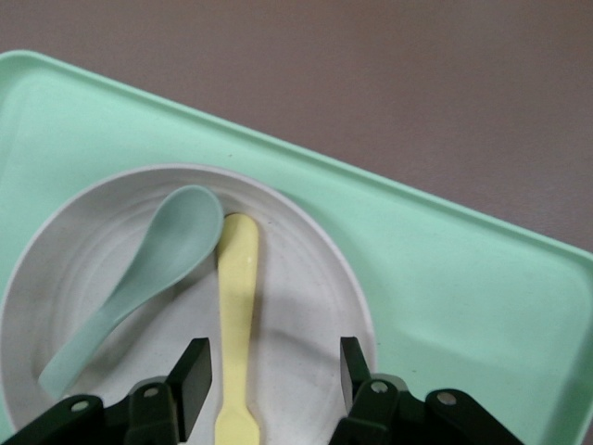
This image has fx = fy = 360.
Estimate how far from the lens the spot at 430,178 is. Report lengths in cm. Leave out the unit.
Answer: 20
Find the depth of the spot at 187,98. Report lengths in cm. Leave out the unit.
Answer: 21
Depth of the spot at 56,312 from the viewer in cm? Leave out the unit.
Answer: 21
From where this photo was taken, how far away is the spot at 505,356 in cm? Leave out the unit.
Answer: 19
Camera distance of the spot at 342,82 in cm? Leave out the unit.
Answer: 20
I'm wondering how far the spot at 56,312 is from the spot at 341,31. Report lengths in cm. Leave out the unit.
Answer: 23
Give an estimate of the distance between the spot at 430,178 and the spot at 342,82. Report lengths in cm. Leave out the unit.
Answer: 7
